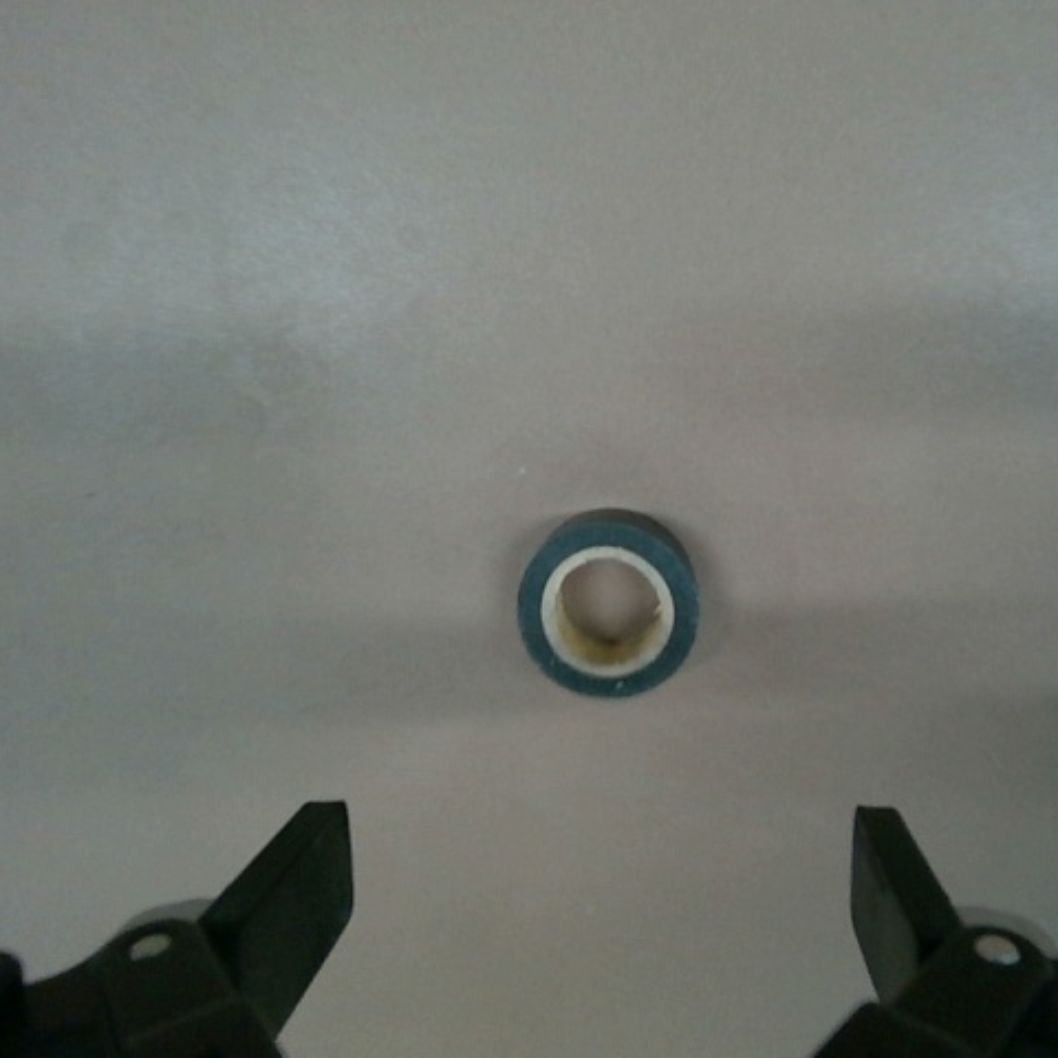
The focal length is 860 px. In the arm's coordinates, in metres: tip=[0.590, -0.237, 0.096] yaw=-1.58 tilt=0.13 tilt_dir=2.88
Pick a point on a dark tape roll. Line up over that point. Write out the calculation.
Dark tape roll: at (616, 602)
Going straight down, the gripper lands at: (629, 688)
Error right in the image: about -0.005 m
Error up in the image: about 0.022 m
Image right, in the arm's axes = (cos(yaw), sin(yaw)) = (cos(-1.58), sin(-1.58)) = (-0.009, -1.000)
Image up, in the arm's axes = (-sin(yaw), cos(yaw)) = (1.000, -0.009)
Move = error right * image right + error up * image up = -0.005 * (-0.009, -1.000) + 0.022 * (1.000, -0.009) = (0.022, 0.005) m
New position = tip + move = (0.590, -0.237) + (0.022, 0.005) = (0.612, -0.232) m
Length of the move = sqrt(0.022^2 + 0.005^2) = 0.023 m
Already lined up (within 0.02 m)? 0.023 >= 0.02, so no
